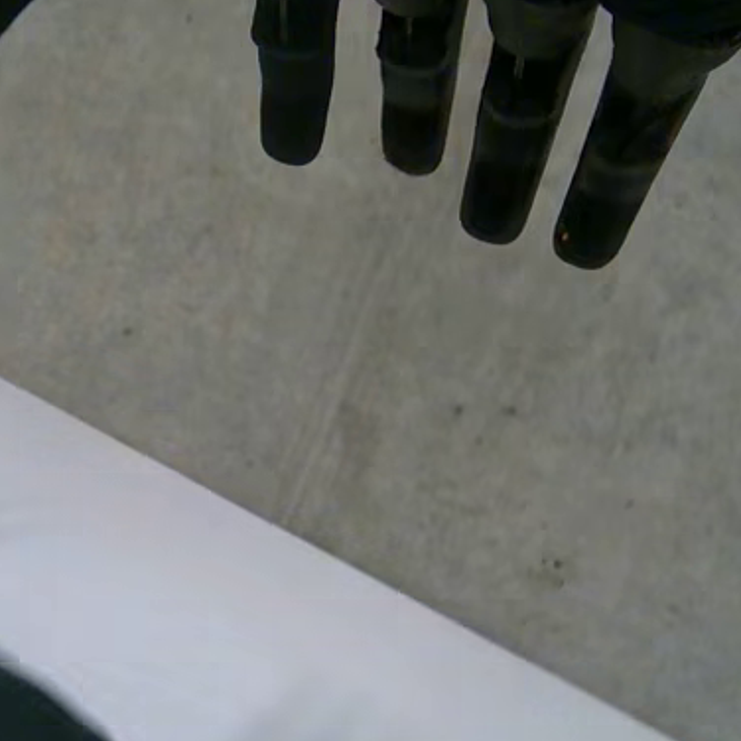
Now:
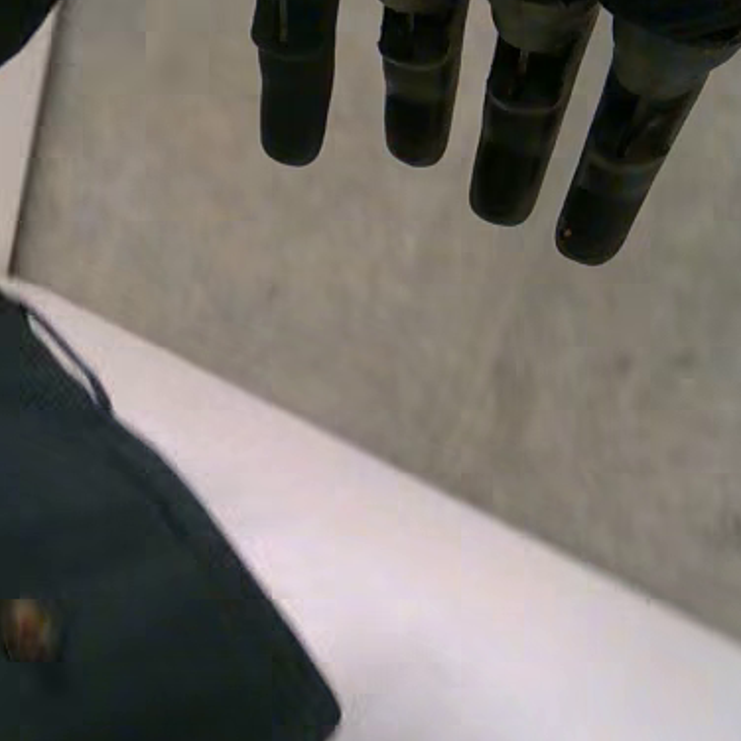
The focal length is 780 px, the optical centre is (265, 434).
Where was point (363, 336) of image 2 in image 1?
[216, 378]
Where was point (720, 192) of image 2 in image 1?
[539, 256]
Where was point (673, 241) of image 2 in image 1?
[499, 299]
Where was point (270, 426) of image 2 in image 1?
[123, 467]
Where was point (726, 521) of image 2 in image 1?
[547, 561]
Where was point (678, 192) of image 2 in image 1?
[504, 254]
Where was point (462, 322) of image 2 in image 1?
[310, 368]
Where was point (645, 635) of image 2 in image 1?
[474, 672]
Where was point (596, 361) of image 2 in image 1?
[432, 409]
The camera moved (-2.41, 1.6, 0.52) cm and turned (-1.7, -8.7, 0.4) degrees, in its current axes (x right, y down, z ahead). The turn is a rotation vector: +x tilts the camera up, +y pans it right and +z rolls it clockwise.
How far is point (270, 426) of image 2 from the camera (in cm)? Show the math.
In image 1: (123, 467)
Lens distortion: small
Without the rotation = (123, 467) rotated by (1.7, 8.7, -0.4) degrees = (243, 444)
Shift in x = 243 - 270 = -27 px
Pixels from centre = 243 - 265 = -22 px
Depth = (focal length * move right - pixels from centre * move ahead) / shift = (780 * (-2.41) - (-22) * 0.52) / (-27) = (-1879.8 - (-11.44)) / (-27) = -1868.36 / (-27) = 69.2 cm
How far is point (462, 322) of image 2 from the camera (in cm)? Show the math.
In image 1: (310, 368)
Lens distortion: small
Without the rotation = (310, 368) rotated by (1.7, 8.7, -0.4) degrees = (431, 342)
Shift in x = 431 - 462 = -31 px
Pixels from centre = 431 - 265 = 166 px
Depth = (focal length * move right - pixels from centre * move ahead) / shift = (780 * (-2.41) - 166 * 0.52) / (-31) = (-1879.8 - 86.32) / (-31) = -1966.12 / (-31) = 63.4 cm
